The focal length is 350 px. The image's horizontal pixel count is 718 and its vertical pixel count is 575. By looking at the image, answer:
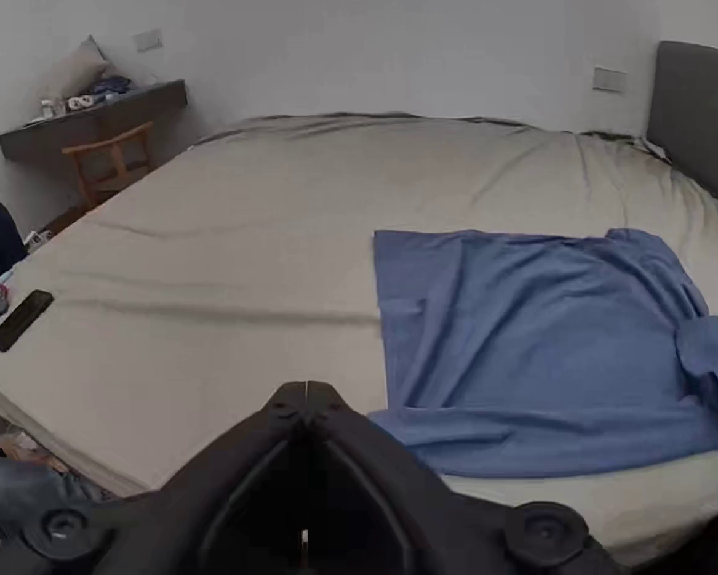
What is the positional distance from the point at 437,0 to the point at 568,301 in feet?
4.19

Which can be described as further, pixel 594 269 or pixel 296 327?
pixel 594 269

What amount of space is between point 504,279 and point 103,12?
2.20 metres

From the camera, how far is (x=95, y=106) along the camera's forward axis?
981 millimetres

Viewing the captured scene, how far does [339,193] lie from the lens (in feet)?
2.55

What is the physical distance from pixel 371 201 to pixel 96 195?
1.42 metres

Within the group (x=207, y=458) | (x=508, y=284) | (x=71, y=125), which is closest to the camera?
(x=207, y=458)

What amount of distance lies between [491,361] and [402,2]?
1386 mm

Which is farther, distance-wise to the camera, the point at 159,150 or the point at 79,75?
the point at 159,150

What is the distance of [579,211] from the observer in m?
0.70

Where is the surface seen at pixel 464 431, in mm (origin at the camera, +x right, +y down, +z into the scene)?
(110, 148, 335)

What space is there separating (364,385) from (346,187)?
548 mm

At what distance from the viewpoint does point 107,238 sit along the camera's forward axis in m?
0.64

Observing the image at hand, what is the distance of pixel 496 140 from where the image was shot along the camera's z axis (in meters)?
1.12

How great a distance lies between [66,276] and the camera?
524 mm

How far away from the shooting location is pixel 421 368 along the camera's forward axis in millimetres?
402

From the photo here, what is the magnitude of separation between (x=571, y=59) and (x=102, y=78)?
7.468ft

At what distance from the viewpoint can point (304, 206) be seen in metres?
0.73

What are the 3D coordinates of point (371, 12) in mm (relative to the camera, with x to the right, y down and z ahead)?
(92, -1096, 1121)

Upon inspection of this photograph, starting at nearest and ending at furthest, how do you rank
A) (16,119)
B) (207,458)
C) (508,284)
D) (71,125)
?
1. (207,458)
2. (508,284)
3. (71,125)
4. (16,119)

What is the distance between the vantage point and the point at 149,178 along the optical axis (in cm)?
92.4

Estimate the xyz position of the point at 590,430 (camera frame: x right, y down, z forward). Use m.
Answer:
(0.257, 0.164, 0.320)

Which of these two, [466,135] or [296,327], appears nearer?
[296,327]
